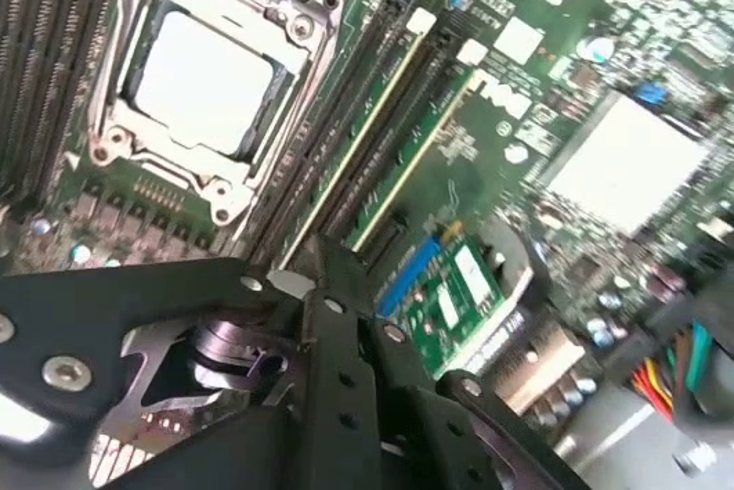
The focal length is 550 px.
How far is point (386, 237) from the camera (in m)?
0.235
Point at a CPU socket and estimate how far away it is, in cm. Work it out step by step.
Position in the image: (217, 60)
Opposite edges: (103, 60), (304, 113)
Size in pixels = sqrt((304 - 103)**2 + (113 - 60)**2) = 208 px
True size ~ 7.9 cm
Distance = focal length * true size / size in pixels = 550 * 7.9 / 208 = 20.9 cm
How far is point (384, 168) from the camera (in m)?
0.223
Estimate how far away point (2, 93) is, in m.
0.215
